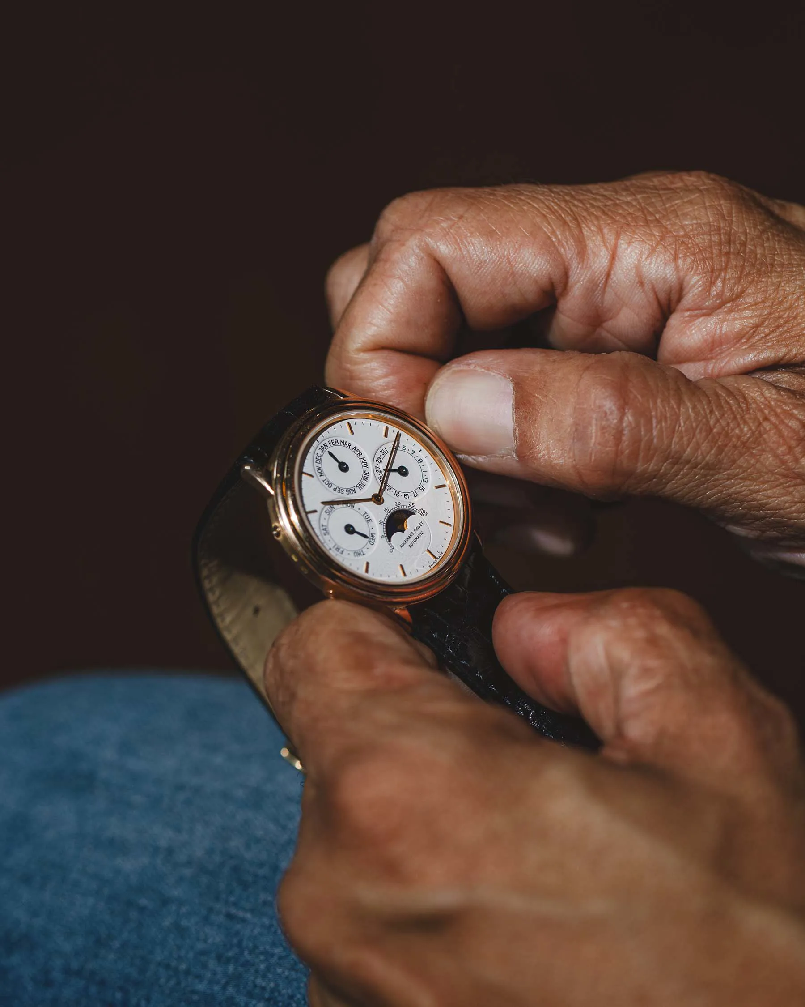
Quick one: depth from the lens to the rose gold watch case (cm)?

22cm

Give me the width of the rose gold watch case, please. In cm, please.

4cm

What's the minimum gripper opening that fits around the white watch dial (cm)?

3cm

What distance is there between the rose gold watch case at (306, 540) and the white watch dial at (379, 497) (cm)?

2cm

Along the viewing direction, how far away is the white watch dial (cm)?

23cm

